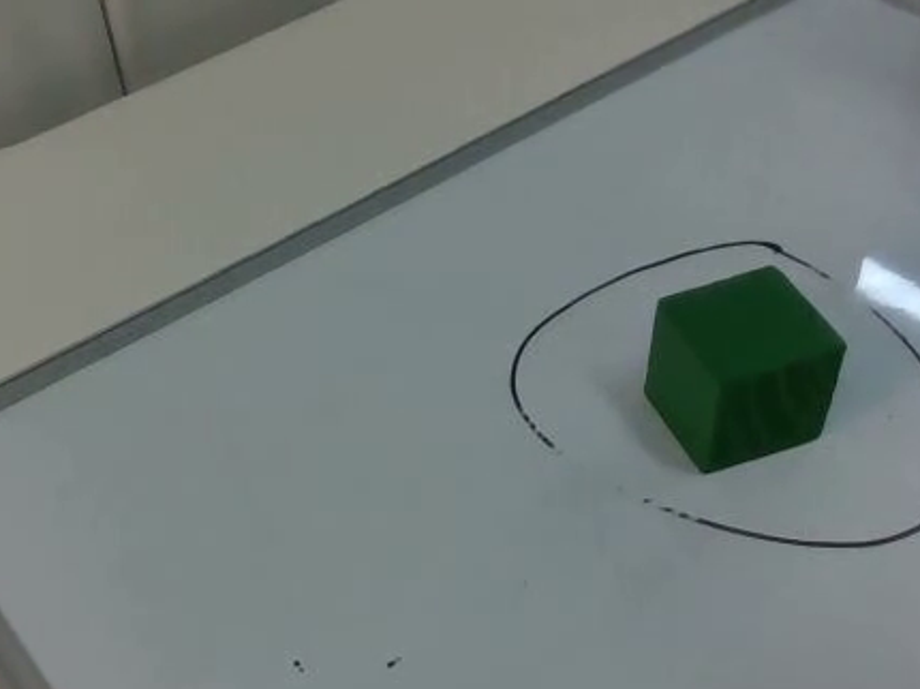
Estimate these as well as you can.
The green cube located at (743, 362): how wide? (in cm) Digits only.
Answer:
7.3
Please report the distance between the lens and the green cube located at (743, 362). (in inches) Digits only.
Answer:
18.3
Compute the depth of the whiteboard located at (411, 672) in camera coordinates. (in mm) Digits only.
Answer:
455
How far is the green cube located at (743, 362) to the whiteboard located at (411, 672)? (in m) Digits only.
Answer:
0.160
